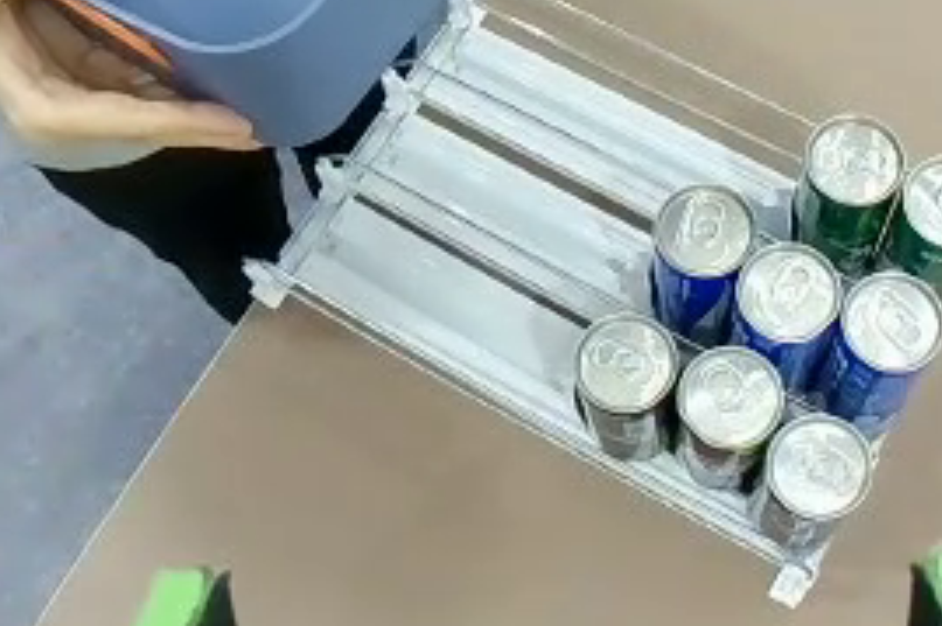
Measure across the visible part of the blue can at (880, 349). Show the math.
Physical size ≈ 4.5 cm
Edge pixels: (841, 325), (918, 373)
Apparent size = √((918 - 841)² + (373 - 325)²) = 91 px
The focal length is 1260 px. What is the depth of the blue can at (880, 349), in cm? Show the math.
Depth = focal length × physical size / apparent size = 1260 × 4.5 / 91 = 62.3 cm
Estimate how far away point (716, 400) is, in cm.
60.2
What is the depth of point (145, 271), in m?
1.76
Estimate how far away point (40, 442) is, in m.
1.66
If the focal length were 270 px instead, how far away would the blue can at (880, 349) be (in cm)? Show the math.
Depth = focal length × physical size / apparent size = 270 × 4.5 / 91 = 13.4 cm
